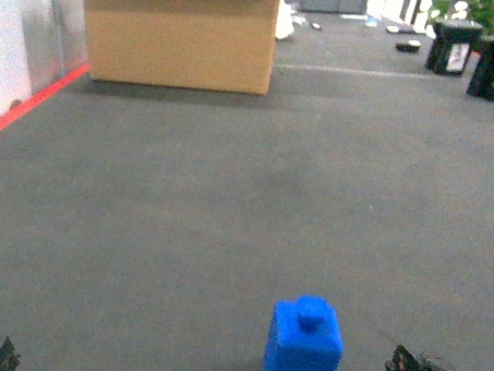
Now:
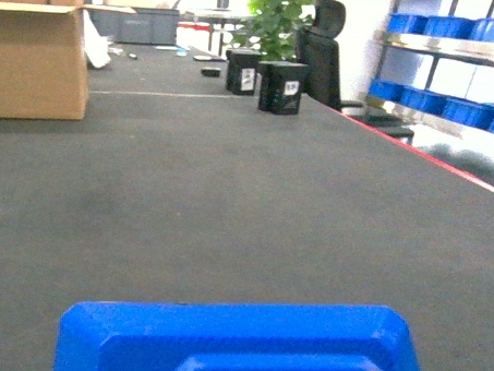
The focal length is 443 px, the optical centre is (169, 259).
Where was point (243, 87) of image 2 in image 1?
[450, 67]
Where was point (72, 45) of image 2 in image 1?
[269, 17]
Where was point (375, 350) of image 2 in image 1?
out of view
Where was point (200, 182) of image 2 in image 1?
[394, 174]
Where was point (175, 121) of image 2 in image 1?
[365, 102]
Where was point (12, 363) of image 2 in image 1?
[208, 330]
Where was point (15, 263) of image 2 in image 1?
[207, 234]
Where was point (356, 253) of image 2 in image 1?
out of view
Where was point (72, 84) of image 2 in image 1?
[263, 57]
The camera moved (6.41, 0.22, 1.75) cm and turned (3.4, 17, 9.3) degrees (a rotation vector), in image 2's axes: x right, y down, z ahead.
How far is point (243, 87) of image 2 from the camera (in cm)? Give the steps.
Same point in image 1: (450, 67)
Lens distortion: small
With the camera's turn undone = (450, 67) rotated by (-3.4, -17, -9.3) degrees = (261, 90)
Shift in x = 261 - 243 = 18 px
Pixels from centre = 261 - 169 = 92 px
Depth = (focal length * move right - pixels from centre * move ahead) / shift = (443 * 6.41 - 92 * 1.75) / 18 = (2839.63 - 161) / 18 = 2678.63 / 18 = 148.8 cm
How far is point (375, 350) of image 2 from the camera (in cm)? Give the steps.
Same point in image 1: out of view, so can't triangulate
Depth by eye ≈ 8.6 cm
